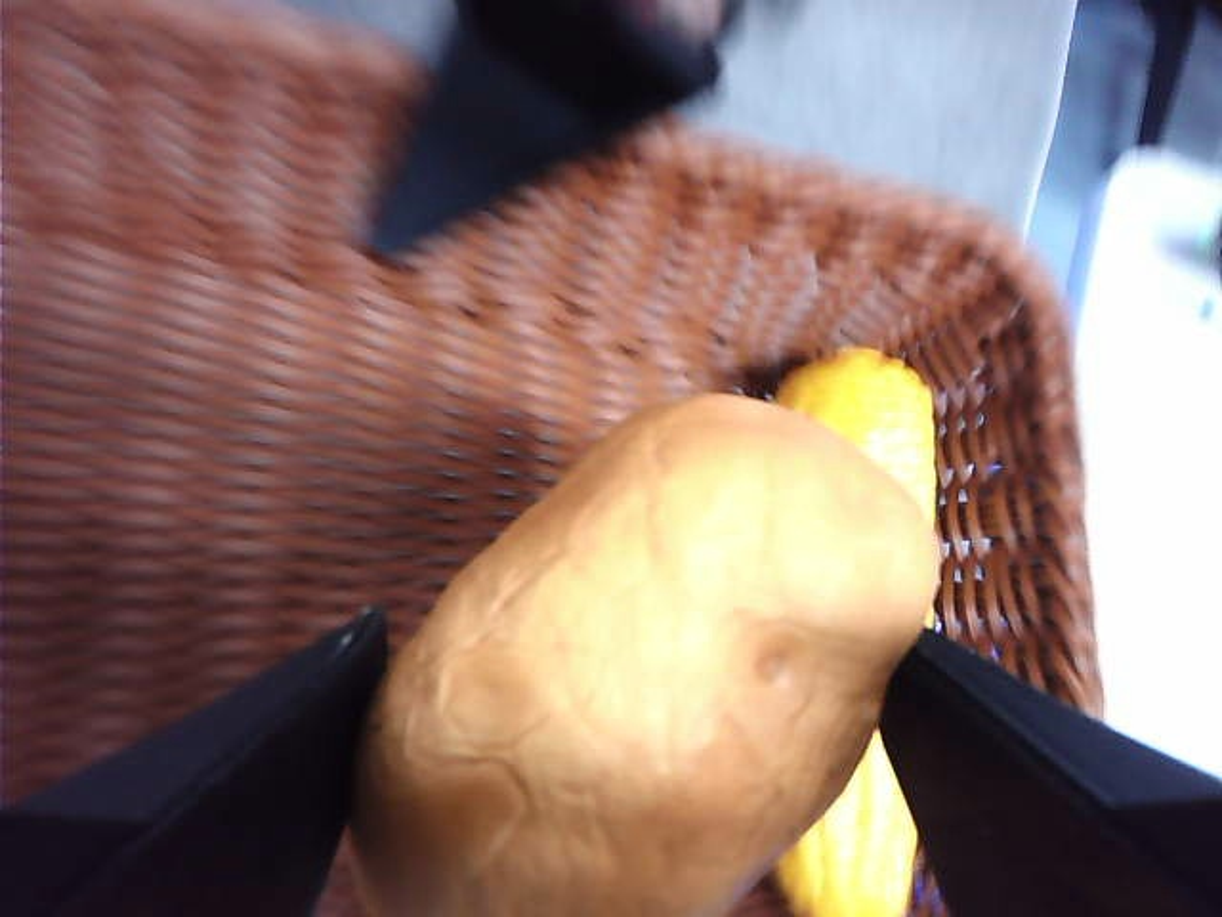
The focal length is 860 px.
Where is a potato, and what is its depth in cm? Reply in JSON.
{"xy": [659, 660], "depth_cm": 9.8}
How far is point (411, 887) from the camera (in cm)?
10.3
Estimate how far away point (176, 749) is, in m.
0.09
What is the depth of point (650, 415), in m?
0.13
